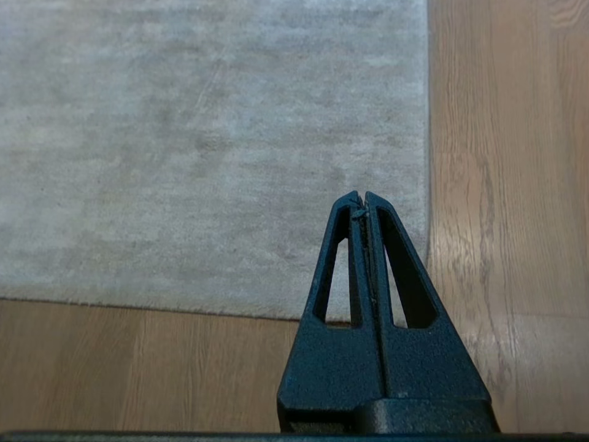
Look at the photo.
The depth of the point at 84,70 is 0.913 metres.
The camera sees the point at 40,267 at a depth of 0.767 metres.
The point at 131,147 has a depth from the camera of 0.832 metres.
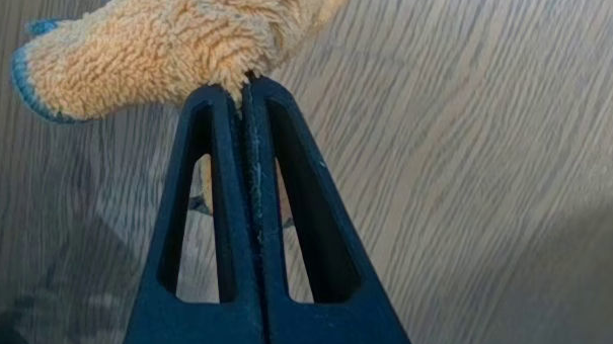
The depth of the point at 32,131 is 0.443 metres.
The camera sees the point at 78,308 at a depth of 0.518 metres.
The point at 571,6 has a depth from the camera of 0.450 metres.
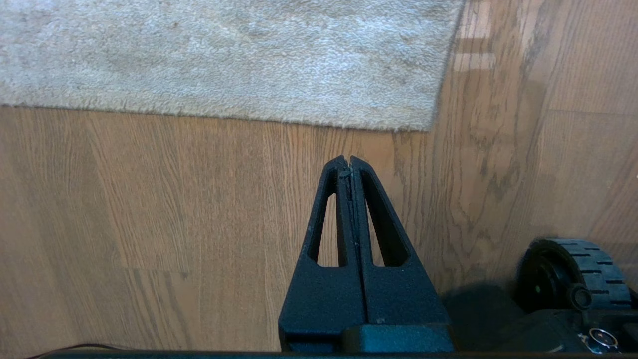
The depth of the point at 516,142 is 0.448 metres.
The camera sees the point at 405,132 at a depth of 0.452 metres.
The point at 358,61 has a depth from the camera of 0.396 metres.
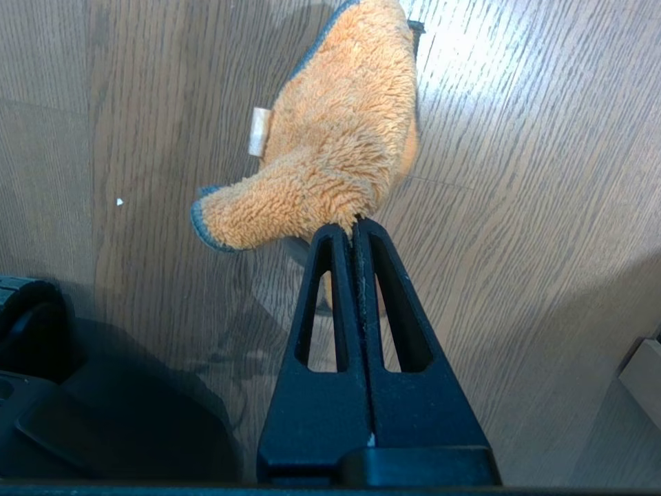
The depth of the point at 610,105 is 0.410 metres.
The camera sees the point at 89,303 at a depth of 0.502 metres.
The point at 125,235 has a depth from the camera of 0.466 metres.
